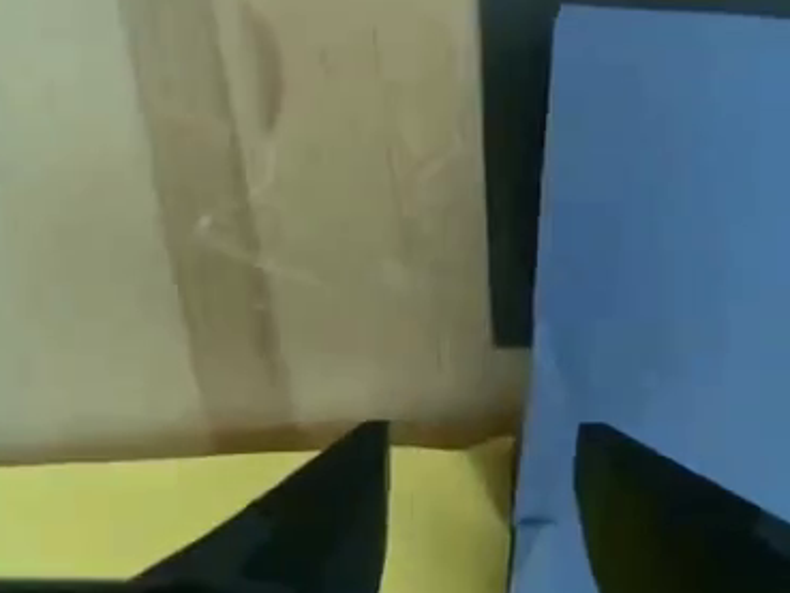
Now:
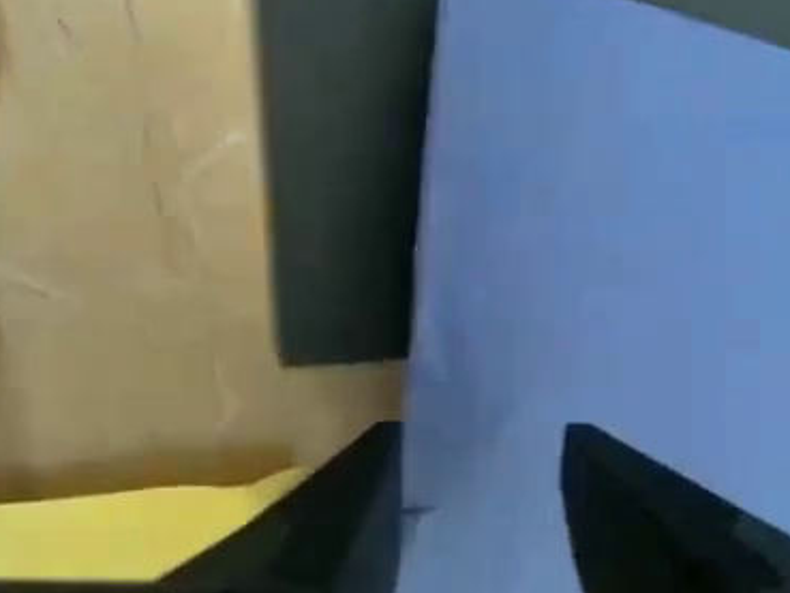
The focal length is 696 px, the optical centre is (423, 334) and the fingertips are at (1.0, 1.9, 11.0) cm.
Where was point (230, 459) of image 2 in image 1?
[450, 423]
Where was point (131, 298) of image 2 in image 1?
[374, 288]
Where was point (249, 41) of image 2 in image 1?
[473, 62]
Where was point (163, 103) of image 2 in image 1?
[402, 121]
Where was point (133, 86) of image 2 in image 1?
[379, 109]
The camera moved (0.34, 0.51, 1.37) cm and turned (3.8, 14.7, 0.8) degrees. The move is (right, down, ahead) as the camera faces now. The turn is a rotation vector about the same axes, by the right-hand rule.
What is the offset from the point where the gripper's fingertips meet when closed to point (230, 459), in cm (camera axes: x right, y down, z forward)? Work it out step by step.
In image 1: (450, 423)
Lens distortion: small
Corrected for the turn = (450, 423) rotated by (-3.8, -14.7, -0.8) degrees = (270, 474)
Disparity in x = 270 − 230 = 40 px
Pixels from centre = 270 − 423 = -153 px
Depth = (focal length × move right − pixels from centre × move ahead) / disparity = (696 × 0.34 − (-153) × 1.37) / 40 = (236.64 − (-209.61)) / 40 = 446.25 / 40 = 11.2 cm
Right of the camera = (x − centre x) × depth / focal length = (230 − 423) × 11.2 / 696 = -3.1 cm
Down from the camera = (y − centre y) × depth / focal length = (459 − 334) × 11.2 / 696 = 2.0 cm
Offset = (right, down, depth) − fingertips = (-3.1, 2.0, 11.2) − (1.0, 1.9, 11.0) = (-4.1, 0.1, 0.2) cm
Would closing now pinch that exact spot? maybe
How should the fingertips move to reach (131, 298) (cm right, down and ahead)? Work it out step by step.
In image 1: (374, 288)
Lens distortion: small
Corrected for the turn = (374, 288) rotated by (-3.8, -14.7, -0.8) degrees = (187, 335)
Disparity in x = 187 − 131 = 56 px
Pixels from centre = 187 − 423 = -236 px
Depth = (focal length × move right − pixels from centre × move ahead) / disparity = (696 × 0.34 − (-236) × 1.37) / 56 = (236.64 − (-323.32)) / 56 = 559.96 / 56 = 10.0 cm
Right of the camera = (x − centre x) × depth / focal length = (131 − 423) × 10.0 / 696 = -4.2 cm
Down from the camera = (y − centre y) × depth / focal length = (298 − 334) × 10.0 / 696 = -0.5 cm
Offset = (right, down, depth) − fingertips = (-4.2, -0.5, 10.0) − (1.0, 1.9, 11.0) = (-5.2, -2.4, -1.0) cm
Would closing now pinch that exact spot? no
